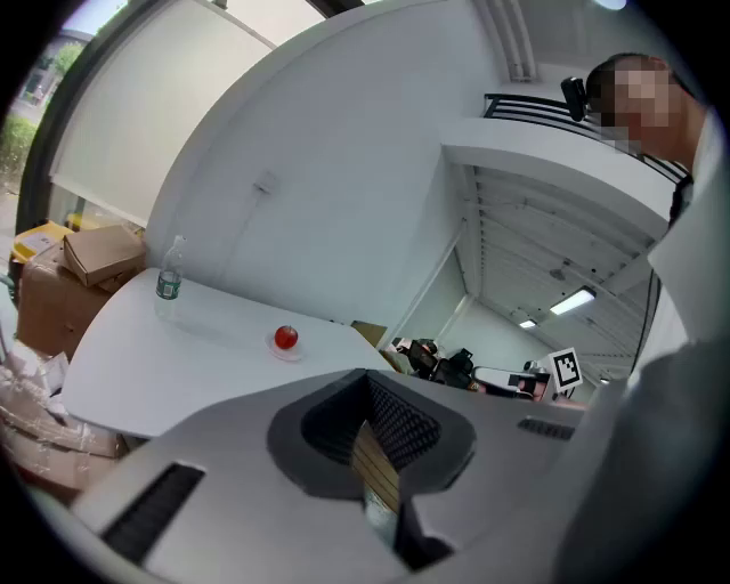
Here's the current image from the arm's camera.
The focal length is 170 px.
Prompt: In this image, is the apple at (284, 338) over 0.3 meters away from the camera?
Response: yes

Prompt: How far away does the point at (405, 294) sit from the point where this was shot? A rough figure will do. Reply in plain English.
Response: Approximately 1.9 meters.

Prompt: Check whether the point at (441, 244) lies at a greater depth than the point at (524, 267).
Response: no

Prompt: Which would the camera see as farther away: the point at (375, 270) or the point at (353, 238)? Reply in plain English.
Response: It would be the point at (375, 270).

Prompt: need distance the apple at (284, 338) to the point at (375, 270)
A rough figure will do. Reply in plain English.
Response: About 0.9 meters apart.

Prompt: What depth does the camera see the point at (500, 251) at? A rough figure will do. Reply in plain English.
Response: Roughly 2.5 meters.

